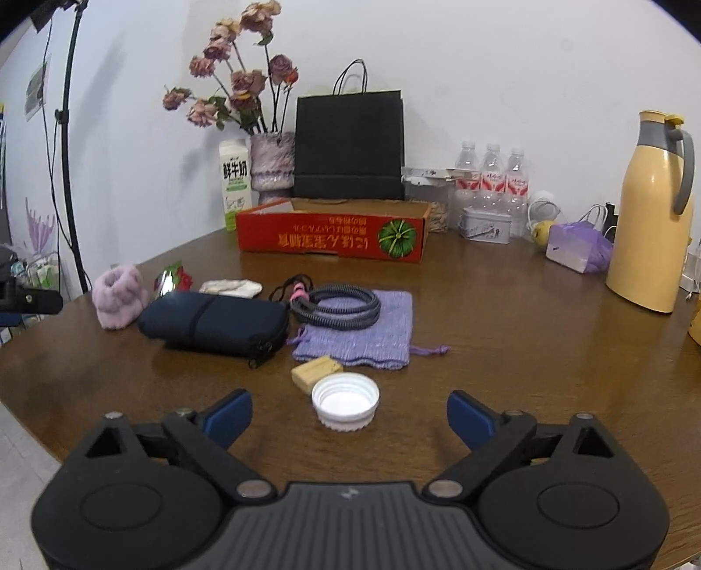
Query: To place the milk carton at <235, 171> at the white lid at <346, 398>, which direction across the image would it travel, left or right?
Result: right
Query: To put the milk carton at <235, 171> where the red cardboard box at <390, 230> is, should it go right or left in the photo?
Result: right
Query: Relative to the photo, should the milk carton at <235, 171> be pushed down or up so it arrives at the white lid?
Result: down
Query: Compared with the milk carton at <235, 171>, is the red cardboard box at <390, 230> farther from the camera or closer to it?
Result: closer
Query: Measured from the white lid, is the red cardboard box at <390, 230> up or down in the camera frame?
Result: up
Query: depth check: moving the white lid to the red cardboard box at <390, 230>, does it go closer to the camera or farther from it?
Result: farther
